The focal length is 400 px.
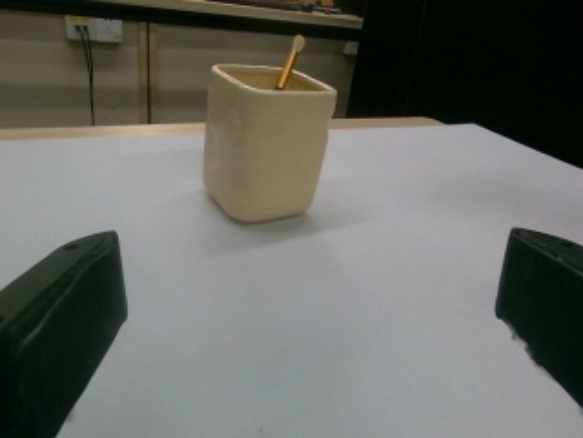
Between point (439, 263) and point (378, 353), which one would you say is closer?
point (378, 353)

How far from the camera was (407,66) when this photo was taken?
151.8 centimetres

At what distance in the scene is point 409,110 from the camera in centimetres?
160.6

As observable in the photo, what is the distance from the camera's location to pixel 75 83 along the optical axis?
1.278 meters

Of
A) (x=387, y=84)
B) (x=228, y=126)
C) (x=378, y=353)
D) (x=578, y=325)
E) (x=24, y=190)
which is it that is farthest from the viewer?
(x=387, y=84)

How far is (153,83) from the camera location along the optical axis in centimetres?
144.4

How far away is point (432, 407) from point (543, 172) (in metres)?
0.485

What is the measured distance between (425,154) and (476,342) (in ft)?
1.150

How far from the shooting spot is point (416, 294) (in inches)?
11.12

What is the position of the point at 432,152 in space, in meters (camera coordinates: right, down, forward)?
(0.197, -0.094, 0.564)

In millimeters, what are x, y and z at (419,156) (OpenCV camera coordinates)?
(172, -85, 540)

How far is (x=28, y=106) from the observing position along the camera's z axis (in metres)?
1.232

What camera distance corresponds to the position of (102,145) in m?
0.406

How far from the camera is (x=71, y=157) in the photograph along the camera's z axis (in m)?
0.372

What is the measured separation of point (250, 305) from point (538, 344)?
18.6cm

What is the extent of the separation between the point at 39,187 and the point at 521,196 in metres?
0.508

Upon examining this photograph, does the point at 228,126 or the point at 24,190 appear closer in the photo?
the point at 228,126

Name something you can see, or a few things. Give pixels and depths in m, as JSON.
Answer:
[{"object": "cream square cup", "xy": [266, 139], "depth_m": 0.281}, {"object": "thin wooden stick", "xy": [290, 61], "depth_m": 0.338}]
